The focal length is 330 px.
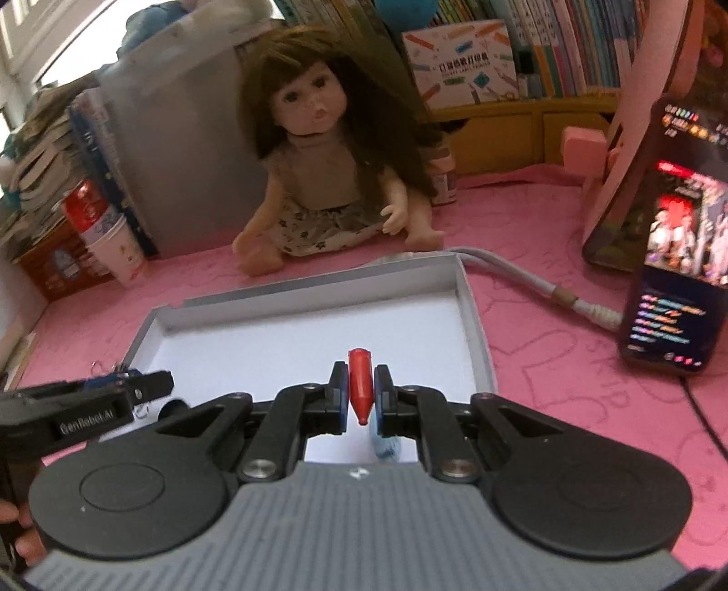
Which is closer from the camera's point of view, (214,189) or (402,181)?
(402,181)

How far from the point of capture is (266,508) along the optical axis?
0.045 m

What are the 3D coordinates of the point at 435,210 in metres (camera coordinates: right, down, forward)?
(0.081, -0.085, 0.355)

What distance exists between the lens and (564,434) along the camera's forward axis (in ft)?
0.198

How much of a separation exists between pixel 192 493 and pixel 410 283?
232 mm

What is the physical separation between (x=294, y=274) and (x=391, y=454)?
0.696ft

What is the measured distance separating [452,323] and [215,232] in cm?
35.4

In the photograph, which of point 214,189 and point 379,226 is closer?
point 379,226

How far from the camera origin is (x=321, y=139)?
0.292 metres

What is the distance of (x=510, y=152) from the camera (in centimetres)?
34.9

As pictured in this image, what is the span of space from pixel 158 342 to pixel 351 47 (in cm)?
34.4

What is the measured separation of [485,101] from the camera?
32.5 cm

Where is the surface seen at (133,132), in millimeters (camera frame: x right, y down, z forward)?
(-321, -223, 363)

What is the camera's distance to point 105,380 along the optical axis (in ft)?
0.640

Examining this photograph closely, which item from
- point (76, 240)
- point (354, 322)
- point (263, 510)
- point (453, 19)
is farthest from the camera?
point (76, 240)

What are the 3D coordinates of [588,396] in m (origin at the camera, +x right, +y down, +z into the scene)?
(0.143, 0.067, 0.170)

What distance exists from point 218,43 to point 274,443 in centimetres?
42.9

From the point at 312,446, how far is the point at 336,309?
0.388ft

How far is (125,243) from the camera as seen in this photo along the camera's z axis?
0.407m

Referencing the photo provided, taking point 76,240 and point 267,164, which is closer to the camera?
point 267,164

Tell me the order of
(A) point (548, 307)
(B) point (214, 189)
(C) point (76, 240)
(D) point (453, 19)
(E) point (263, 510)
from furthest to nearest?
(C) point (76, 240), (B) point (214, 189), (D) point (453, 19), (A) point (548, 307), (E) point (263, 510)

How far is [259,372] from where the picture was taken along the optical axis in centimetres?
25.5

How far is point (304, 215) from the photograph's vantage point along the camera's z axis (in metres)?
0.359
